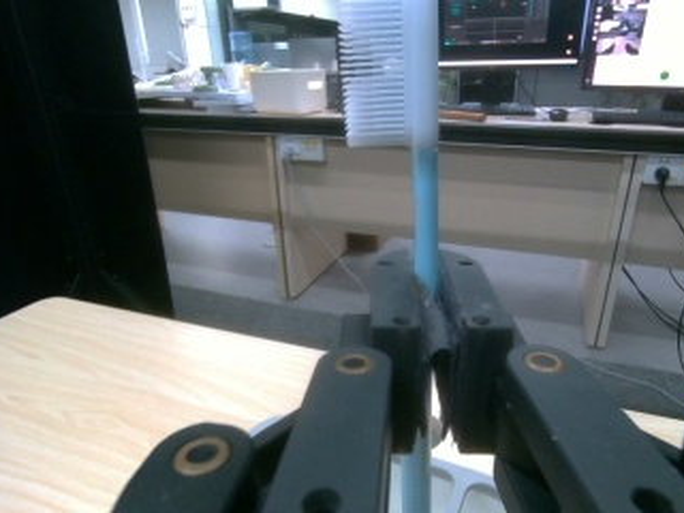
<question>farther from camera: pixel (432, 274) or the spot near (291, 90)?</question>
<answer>the spot near (291, 90)</answer>
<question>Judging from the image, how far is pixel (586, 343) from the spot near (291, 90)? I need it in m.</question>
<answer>about 1.33 m</answer>
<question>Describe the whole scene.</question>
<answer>A dark gripper holds a toothbrush upright beside a light wood-grain table. Behind it is a long desk with monitors, a mouse and a whitish container on top. Cables hang below the desk, and a large black object stands at the left.</answer>
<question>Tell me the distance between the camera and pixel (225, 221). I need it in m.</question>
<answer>about 2.84 m</answer>
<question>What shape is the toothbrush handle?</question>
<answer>The handle is long, thin and straight.</answer>
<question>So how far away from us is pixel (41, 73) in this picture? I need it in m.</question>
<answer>about 1.27 m</answer>
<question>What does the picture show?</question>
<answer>A dark robotic gripper holds a blue and white toothbrush upright in an office-like room.</answer>
